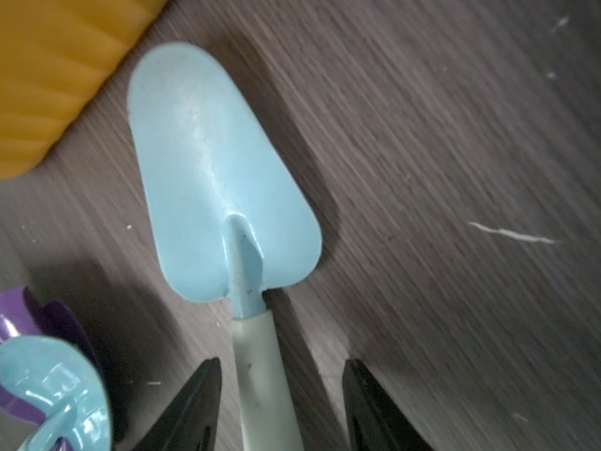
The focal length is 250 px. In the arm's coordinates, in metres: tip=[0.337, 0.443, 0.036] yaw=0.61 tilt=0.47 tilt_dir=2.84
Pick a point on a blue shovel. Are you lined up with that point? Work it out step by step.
Blue shovel: pixel (236, 227)
Where the gripper would land: (290, 365)
Gap right in the picture: about -0.021 m
Gap up in the picture: about 0.050 m
Picture right, in the arm's axes = (cos(yaw), sin(yaw)) = (cos(0.61), sin(0.61)) = (0.820, 0.573)
Picture up, in the arm's axes = (-sin(yaw), cos(yaw)) = (-0.573, 0.820)
Move = gap right * picture right + gap up * picture up = -0.021 * (0.820, 0.573) + 0.050 * (-0.573, 0.820) = (-0.046, 0.029) m
New position = tip + move = (0.337, 0.443) + (-0.046, 0.029) = (0.291, 0.472) m
Distance to move = sqrt((-0.046)^2 + 0.029^2) = 0.054 m
Lined up (within 0.02 m)? 0.054 >= 0.02, so no
